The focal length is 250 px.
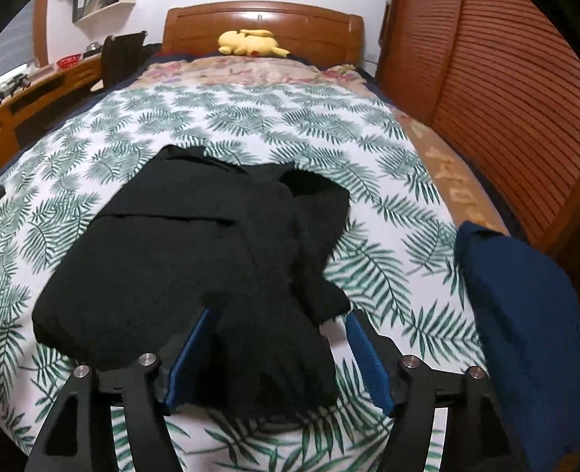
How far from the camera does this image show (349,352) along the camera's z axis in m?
0.193

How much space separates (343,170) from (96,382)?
434 millimetres

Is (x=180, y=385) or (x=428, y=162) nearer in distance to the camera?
(x=180, y=385)

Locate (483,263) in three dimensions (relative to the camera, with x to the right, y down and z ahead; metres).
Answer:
(0.213, 0.027, 0.205)

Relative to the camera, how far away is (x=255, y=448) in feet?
0.398

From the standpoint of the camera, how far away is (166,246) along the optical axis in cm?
17.6

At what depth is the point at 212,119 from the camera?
0.533 meters

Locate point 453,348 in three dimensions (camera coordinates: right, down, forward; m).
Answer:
(0.162, 0.108, 0.182)

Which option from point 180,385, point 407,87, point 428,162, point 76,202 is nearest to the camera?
point 180,385

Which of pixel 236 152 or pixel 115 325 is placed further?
pixel 236 152

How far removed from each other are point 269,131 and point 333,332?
439mm

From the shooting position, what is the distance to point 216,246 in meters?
0.177

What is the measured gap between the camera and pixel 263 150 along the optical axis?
442mm

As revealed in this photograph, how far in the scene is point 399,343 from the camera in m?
0.199

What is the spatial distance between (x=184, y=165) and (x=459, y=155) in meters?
0.585

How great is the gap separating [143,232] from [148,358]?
148mm

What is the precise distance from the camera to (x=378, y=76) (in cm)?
124.1
